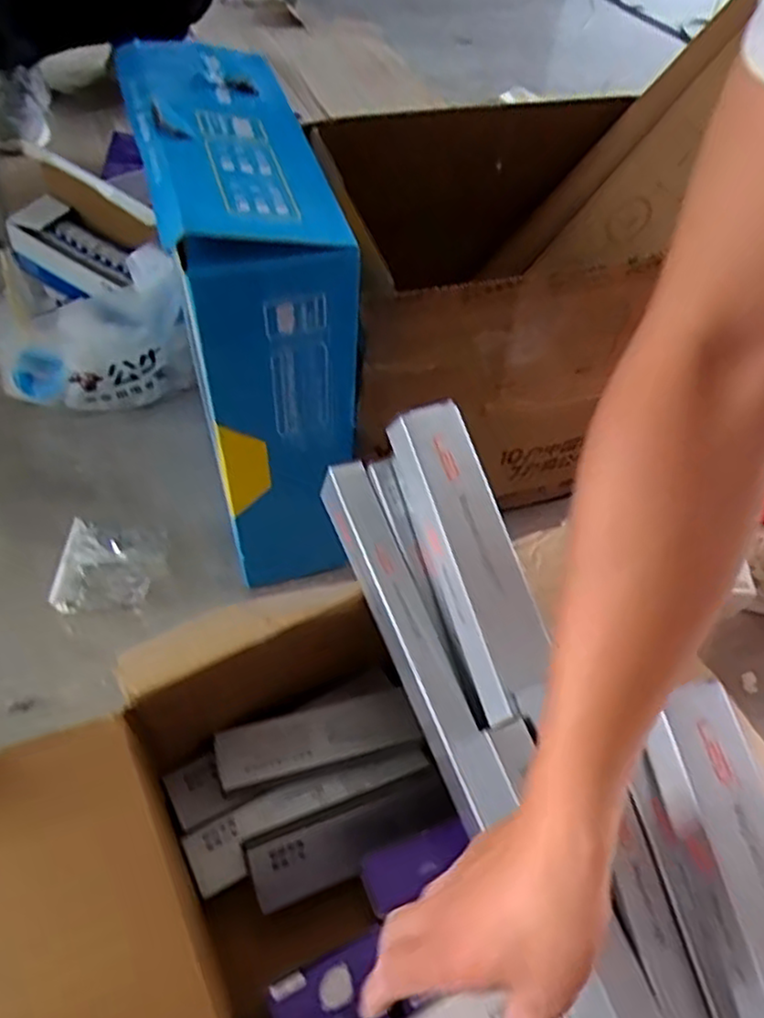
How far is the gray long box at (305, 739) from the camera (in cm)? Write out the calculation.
Edges: (216, 764), (413, 713)
Real size: about 19.7 cm
Size in pixels = sqrt((413 - 216)^2 + (764 - 713)^2) = 203 px
Focal length: about 720 px
Depth = focal length * real size / size in pixels = 720 * 19.7 / 203 = 69.9 cm
